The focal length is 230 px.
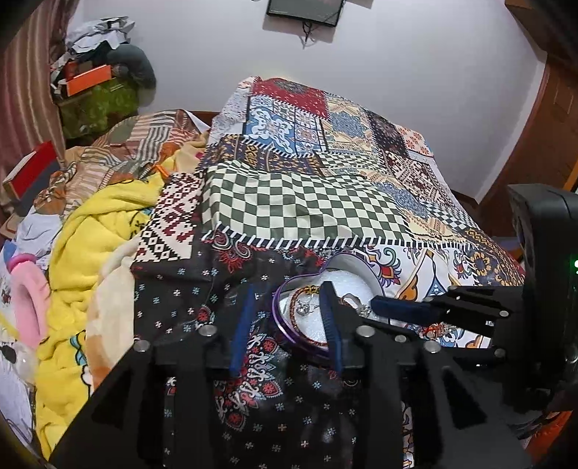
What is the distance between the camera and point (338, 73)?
1.114m

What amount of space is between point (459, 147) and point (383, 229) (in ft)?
6.259

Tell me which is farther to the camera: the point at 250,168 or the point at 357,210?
the point at 250,168

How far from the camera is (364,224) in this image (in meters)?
0.247

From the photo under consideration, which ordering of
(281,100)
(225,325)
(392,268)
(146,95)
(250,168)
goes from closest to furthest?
1. (225,325)
2. (392,268)
3. (250,168)
4. (281,100)
5. (146,95)

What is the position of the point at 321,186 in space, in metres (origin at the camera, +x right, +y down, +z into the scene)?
(0.044, -0.064, 0.295)

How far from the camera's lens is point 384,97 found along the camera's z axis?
120.7 cm

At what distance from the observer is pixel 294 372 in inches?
6.01

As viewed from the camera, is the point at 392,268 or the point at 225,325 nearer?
the point at 225,325

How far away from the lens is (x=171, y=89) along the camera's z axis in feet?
3.727

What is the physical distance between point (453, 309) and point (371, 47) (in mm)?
1502

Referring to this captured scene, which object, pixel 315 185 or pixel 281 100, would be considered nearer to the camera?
pixel 315 185

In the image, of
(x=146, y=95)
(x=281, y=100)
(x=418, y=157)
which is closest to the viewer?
(x=281, y=100)

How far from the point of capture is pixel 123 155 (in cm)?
60.3

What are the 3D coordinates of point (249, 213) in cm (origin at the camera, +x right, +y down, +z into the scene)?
(-4.3, -2.3, 24.2)

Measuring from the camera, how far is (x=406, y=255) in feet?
0.757

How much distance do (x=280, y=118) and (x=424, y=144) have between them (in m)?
0.574

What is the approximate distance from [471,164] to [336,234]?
2.169 meters

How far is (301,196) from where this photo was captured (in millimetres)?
272

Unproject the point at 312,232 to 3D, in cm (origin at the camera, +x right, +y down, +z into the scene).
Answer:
(2.6, -0.2, 24.5)

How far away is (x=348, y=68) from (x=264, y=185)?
1323mm

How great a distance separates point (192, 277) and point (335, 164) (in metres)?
0.375

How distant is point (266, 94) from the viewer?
538 millimetres
